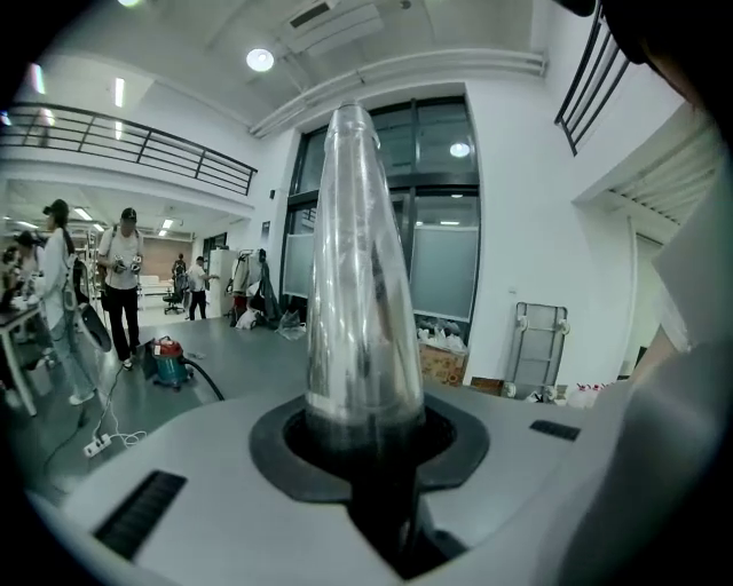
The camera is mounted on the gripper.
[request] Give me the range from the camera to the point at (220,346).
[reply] 2.16 m
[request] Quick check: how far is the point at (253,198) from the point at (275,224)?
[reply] 1.31 m
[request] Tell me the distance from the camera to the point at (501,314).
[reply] 1.73 m
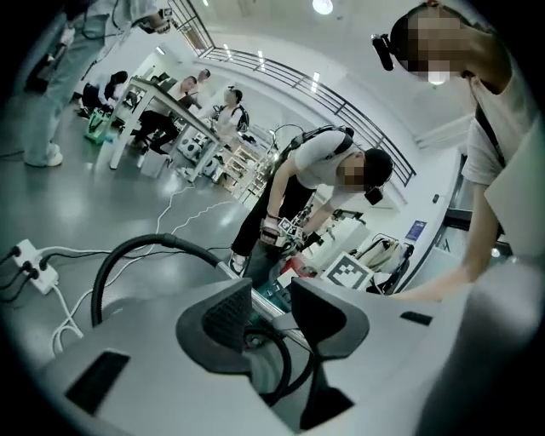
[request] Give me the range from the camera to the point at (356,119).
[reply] 2.56 m
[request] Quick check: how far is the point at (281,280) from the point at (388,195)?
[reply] 3.75 m
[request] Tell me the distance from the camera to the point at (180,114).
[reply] 0.85 m
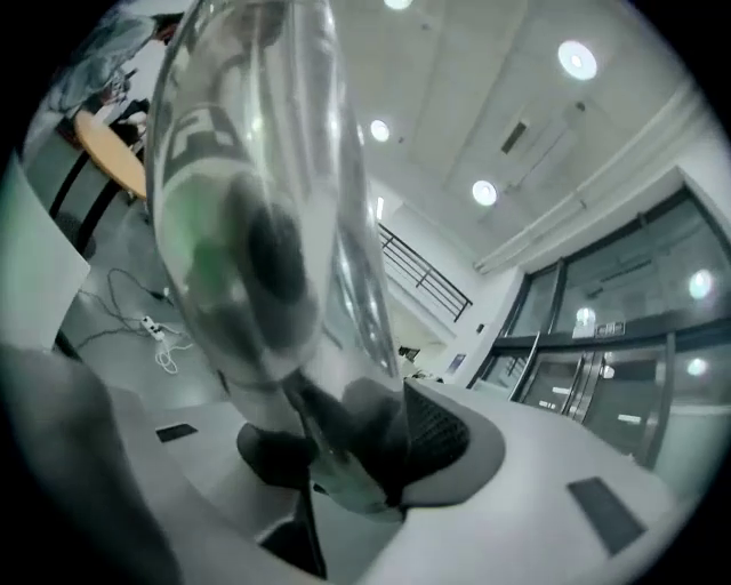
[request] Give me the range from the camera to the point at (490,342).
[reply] 2.79 m
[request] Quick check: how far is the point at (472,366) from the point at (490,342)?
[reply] 0.60 m
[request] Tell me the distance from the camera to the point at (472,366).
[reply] 2.67 m
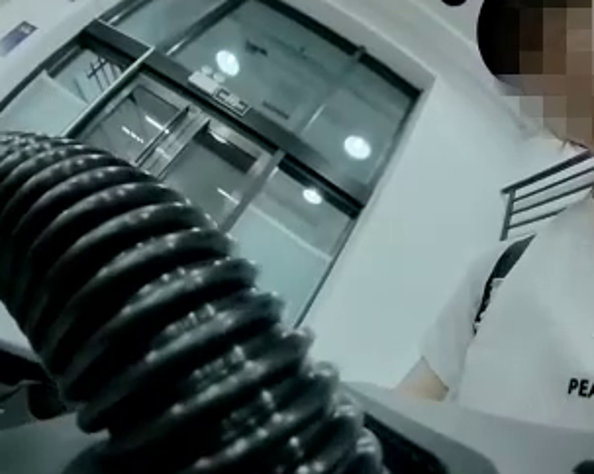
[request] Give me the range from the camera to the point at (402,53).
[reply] 3.34 m
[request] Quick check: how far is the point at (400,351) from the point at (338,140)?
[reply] 2.23 m
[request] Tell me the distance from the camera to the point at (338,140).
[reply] 3.18 m
